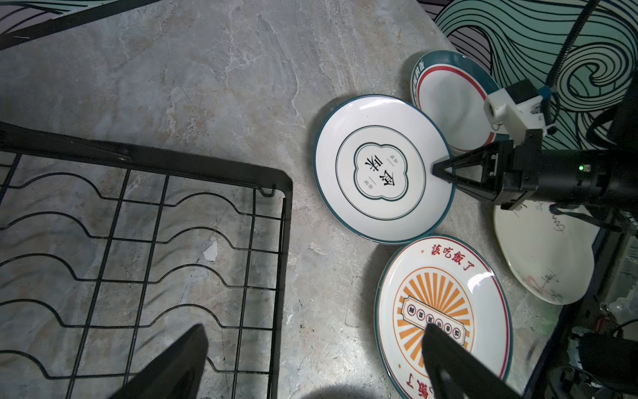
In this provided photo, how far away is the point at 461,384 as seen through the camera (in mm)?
70

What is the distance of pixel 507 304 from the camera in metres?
0.303

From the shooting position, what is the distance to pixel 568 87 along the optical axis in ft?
1.346

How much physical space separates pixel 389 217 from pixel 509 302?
22.3 centimetres

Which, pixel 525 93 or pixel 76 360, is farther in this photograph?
pixel 525 93

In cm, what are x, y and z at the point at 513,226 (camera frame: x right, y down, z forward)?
(32.3, 3.5, 36.2)

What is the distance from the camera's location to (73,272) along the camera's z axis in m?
0.204

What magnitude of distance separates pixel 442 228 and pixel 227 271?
0.300m

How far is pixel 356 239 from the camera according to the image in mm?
296

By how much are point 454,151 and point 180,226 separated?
414 millimetres

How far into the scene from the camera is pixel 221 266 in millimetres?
241

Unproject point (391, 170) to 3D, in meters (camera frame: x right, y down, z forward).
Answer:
(0.114, -0.046, 0.334)

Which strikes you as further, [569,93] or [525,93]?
[569,93]

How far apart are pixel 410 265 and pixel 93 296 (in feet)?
1.108

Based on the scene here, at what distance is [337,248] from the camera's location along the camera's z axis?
11.27 inches

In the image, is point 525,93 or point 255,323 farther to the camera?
point 525,93

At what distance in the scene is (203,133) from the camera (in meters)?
0.276

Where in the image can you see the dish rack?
(207, 168)
